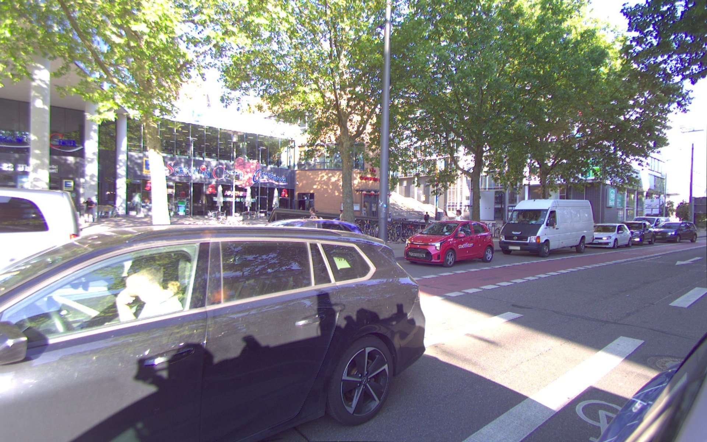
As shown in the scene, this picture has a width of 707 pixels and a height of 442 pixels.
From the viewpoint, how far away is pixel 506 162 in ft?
114

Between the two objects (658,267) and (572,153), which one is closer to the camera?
(658,267)

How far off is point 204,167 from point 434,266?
34.5 metres

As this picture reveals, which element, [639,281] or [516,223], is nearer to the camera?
[639,281]

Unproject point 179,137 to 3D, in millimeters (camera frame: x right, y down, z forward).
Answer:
(-22190, -9929, 47783)

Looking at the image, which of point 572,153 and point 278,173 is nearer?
point 572,153

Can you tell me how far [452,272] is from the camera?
10.3 meters

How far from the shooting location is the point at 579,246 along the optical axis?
1798 cm

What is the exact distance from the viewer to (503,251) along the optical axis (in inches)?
668

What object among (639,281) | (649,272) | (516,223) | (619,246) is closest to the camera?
(639,281)

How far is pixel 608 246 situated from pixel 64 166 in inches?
1515

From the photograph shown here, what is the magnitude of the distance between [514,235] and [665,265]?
5012mm

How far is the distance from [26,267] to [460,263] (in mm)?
11568

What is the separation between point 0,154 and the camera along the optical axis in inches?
1074

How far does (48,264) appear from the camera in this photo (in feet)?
5.95

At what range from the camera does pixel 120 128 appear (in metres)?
34.0

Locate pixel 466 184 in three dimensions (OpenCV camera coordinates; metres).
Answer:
(23.03, -6.13, 71.56)

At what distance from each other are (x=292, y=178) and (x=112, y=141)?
19633mm

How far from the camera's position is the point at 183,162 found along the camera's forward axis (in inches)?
1513

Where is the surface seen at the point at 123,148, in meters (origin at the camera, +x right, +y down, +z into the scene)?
(-21.09, -6.09, 34.19)

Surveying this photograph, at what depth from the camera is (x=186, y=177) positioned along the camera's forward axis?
127ft

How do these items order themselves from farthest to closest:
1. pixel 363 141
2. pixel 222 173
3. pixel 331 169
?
pixel 331 169 > pixel 222 173 > pixel 363 141

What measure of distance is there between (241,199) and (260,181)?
3213mm
